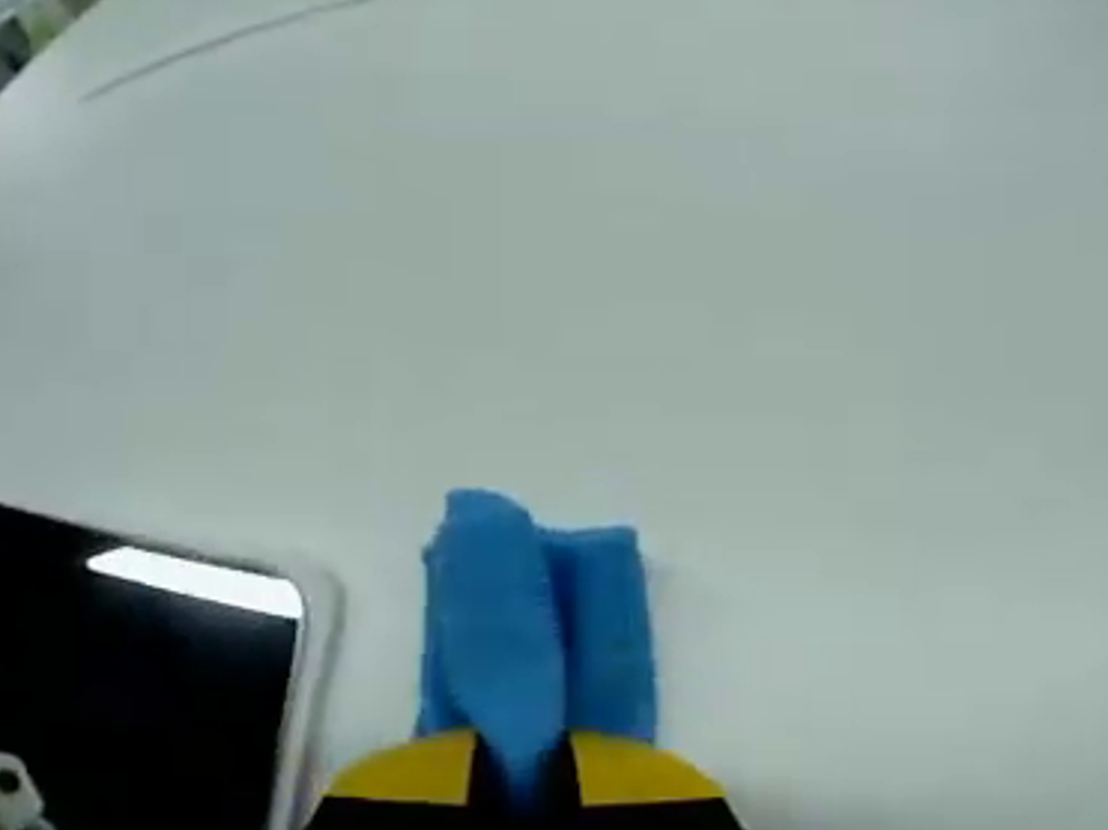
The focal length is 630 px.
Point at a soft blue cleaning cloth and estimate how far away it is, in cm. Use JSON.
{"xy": [539, 649], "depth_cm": 10.6}
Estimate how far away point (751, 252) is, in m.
0.17
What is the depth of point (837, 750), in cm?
10.8
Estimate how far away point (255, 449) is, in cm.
17.5
